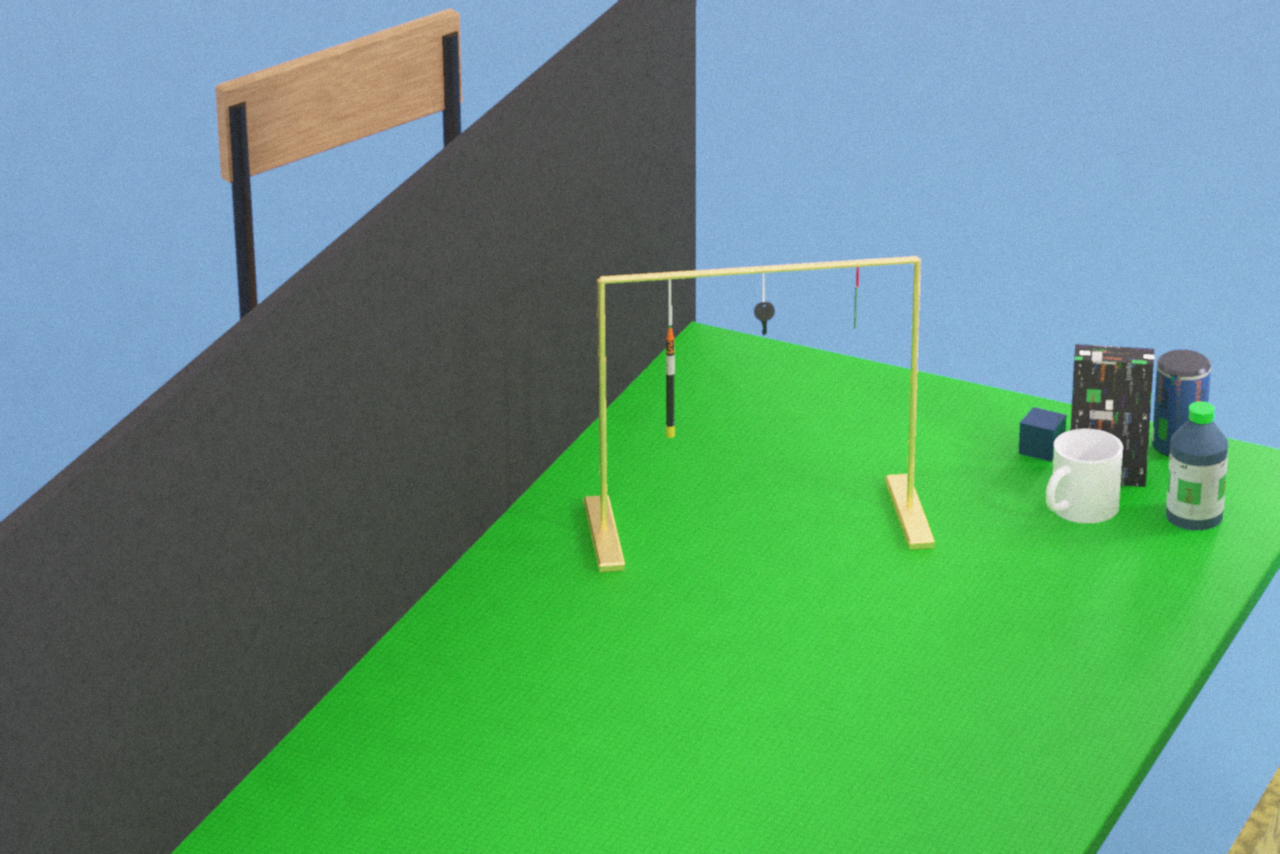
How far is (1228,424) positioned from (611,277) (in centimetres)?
218.8

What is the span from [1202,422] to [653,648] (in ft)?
2.358

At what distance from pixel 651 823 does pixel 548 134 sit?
89.8 cm

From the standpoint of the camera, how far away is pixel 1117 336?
6857 mm

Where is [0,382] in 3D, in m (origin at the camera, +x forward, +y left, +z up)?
(6.740, 1.067, 0.074)

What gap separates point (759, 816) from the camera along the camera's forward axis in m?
4.320

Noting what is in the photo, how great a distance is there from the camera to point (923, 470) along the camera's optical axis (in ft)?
16.261

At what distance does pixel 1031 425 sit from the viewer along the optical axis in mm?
4962

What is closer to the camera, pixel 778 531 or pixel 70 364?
pixel 778 531

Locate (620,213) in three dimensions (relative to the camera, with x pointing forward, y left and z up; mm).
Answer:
(5005, 24, 264)

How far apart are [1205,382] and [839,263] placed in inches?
21.35

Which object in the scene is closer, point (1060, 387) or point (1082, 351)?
point (1082, 351)

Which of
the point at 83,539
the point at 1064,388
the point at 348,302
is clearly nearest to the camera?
the point at 83,539

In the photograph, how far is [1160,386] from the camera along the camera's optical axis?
16.216ft

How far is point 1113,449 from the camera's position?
4862 mm

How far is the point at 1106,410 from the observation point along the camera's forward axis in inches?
191.82

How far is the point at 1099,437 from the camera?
4.872 meters
